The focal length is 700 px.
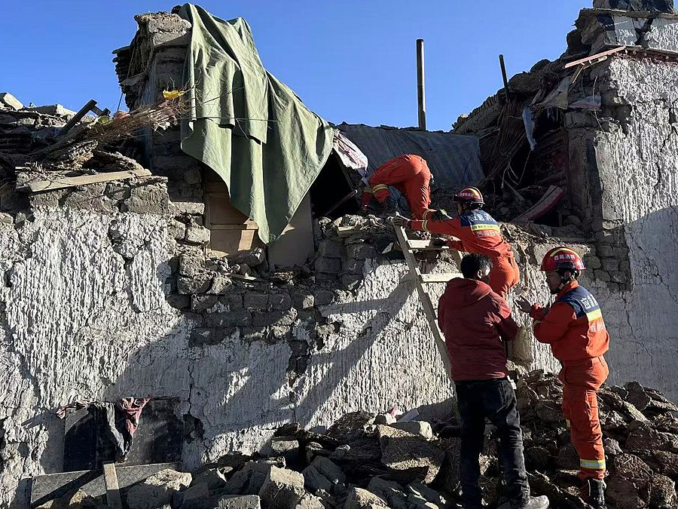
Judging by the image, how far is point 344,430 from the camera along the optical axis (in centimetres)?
541

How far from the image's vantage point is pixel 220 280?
567 cm

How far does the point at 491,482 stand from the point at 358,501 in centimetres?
99

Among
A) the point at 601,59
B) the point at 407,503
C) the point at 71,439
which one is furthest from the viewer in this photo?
the point at 601,59

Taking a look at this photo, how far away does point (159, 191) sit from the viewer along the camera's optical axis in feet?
18.9

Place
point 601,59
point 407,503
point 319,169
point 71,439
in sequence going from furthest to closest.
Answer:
point 601,59, point 319,169, point 71,439, point 407,503

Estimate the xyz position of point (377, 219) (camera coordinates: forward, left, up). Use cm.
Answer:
(638, -35, 32)

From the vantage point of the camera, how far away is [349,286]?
237 inches

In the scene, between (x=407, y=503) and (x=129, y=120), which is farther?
(x=129, y=120)

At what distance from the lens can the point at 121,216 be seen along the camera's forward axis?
560cm

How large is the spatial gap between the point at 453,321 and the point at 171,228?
8.27ft

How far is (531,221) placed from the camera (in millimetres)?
7579

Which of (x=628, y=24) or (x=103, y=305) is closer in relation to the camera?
(x=103, y=305)

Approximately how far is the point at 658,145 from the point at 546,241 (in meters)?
2.01

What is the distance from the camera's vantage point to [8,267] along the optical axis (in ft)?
17.2

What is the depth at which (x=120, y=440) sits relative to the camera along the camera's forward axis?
16.7 ft

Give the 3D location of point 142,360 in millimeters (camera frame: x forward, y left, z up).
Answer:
(5392, 1513, -816)

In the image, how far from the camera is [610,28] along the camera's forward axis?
7945 mm

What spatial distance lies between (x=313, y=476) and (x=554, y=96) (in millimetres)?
5276

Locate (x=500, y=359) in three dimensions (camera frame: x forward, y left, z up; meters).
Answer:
(4.42, -1.03, -0.67)

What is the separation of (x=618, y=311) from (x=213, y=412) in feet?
13.8

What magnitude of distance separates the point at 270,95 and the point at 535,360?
3.54m

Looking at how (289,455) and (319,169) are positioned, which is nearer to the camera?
(289,455)
